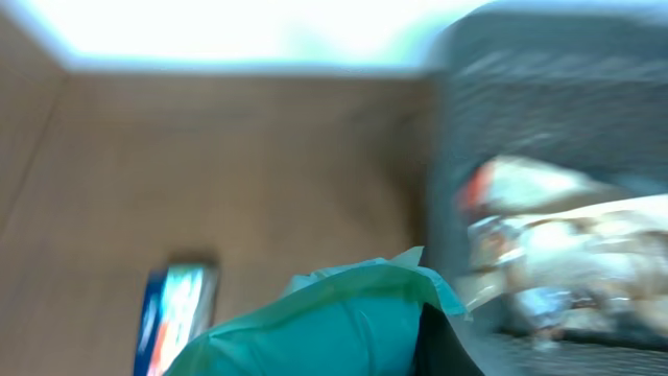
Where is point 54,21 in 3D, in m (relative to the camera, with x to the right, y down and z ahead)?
(-0.447, -0.265, 0.532)

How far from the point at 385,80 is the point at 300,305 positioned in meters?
0.57

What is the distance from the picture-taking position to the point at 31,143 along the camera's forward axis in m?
0.57

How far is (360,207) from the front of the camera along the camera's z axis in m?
0.52

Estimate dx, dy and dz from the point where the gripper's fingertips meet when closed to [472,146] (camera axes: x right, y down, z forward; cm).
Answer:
(18.1, -8.9, 35.2)

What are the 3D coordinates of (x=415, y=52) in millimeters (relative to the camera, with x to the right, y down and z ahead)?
(129, -220, 547)

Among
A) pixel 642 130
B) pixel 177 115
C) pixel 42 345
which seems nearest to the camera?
pixel 642 130

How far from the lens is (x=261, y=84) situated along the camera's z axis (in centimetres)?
60.0

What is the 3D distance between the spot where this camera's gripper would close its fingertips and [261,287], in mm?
410

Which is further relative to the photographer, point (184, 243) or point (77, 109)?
point (77, 109)

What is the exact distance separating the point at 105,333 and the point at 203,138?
0.32 metres

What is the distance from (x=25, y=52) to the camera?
538mm

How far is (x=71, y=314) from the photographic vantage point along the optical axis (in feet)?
1.54

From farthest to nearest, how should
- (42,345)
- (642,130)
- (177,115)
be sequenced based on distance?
(177,115)
(42,345)
(642,130)

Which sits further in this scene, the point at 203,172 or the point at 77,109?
the point at 77,109

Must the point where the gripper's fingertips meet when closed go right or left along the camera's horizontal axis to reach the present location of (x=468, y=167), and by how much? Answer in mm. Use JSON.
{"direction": "right", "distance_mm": 175}

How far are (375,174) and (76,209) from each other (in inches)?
18.52

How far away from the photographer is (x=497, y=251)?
0.39 m

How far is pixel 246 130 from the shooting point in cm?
56.8

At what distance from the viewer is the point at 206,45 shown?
1.845ft

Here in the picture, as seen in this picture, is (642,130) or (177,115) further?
(177,115)

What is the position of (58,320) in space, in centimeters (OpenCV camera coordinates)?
(-38.6, 18.3, 46.7)

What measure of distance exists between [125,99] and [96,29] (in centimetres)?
11.4

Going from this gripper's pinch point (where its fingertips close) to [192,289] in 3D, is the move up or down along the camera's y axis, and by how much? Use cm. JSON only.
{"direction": "down", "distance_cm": 9.2}

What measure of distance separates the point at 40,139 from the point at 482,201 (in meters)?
0.71

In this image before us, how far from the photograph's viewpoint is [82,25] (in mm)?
536

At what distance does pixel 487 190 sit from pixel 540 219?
68 millimetres
